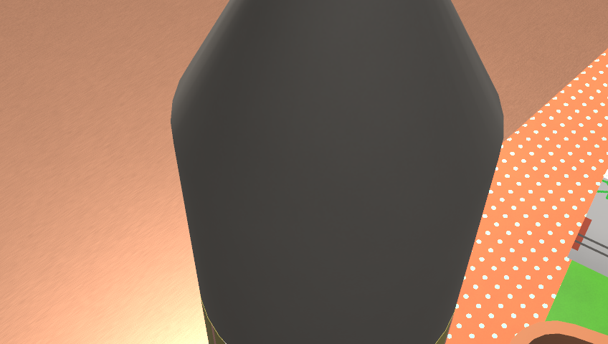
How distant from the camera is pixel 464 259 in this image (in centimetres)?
23.3

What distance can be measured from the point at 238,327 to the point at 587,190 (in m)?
0.318

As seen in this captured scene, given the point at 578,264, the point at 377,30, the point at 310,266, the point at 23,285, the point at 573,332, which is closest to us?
the point at 377,30

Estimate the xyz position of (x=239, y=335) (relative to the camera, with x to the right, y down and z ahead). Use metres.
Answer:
(-0.019, 0.049, 0.249)

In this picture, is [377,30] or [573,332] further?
[573,332]

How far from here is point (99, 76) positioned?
57.08 inches

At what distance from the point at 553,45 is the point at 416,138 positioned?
140.1cm

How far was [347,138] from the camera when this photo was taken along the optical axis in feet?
0.604

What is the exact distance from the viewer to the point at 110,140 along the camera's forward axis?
1.356m

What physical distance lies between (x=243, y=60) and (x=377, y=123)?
3.3 cm

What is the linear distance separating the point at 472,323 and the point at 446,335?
0.174 m

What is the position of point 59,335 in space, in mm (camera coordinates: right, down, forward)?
(-333, 222, 1135)

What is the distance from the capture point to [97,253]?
1.219 m

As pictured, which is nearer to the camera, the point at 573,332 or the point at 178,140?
the point at 178,140

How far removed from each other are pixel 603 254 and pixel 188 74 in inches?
12.18

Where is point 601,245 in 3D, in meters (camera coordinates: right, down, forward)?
(0.159, 0.039, 0.446)

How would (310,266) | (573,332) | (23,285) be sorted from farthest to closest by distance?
(23,285)
(573,332)
(310,266)

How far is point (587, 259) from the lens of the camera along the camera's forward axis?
1.508 ft

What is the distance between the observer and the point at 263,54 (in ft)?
0.601

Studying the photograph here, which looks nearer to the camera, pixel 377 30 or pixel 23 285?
pixel 377 30

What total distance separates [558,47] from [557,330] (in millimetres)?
1172

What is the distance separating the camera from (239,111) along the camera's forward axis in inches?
7.52

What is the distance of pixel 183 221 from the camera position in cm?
125.6
